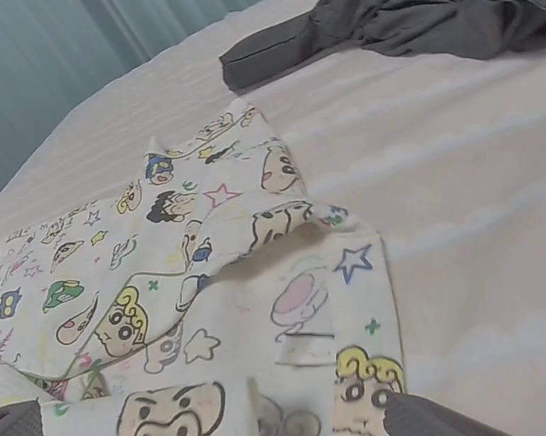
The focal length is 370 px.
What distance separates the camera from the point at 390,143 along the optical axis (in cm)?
27.2

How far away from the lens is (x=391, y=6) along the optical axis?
36.6 cm

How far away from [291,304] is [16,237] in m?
0.487

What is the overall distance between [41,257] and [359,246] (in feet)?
1.253

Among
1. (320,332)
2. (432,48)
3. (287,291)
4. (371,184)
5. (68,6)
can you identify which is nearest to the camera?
(320,332)

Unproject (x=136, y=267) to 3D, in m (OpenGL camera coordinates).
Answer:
(-0.106, -0.039, -0.272)

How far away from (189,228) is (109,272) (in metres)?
0.086

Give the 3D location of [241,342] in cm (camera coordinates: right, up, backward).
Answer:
(-1.5, -6.6, -18.8)

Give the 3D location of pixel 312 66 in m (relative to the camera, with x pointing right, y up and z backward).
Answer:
(0.054, 0.190, -0.451)

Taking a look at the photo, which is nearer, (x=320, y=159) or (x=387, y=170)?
(x=387, y=170)

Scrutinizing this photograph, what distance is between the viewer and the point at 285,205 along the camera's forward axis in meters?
0.225

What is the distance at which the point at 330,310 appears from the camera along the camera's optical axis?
7.30 inches

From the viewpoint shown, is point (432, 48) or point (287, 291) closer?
point (287, 291)

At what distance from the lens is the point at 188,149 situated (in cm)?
42.3

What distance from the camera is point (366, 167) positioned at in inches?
10.34

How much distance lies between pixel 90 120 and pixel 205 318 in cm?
93.9

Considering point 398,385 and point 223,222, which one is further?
point 223,222

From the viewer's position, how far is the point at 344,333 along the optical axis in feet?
0.565

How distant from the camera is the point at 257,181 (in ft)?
0.910

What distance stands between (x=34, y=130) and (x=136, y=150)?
5.254 ft

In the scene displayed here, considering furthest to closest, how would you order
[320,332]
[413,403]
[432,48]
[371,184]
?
1. [432,48]
2. [371,184]
3. [320,332]
4. [413,403]

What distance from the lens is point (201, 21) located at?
1409mm

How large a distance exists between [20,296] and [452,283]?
0.409 metres
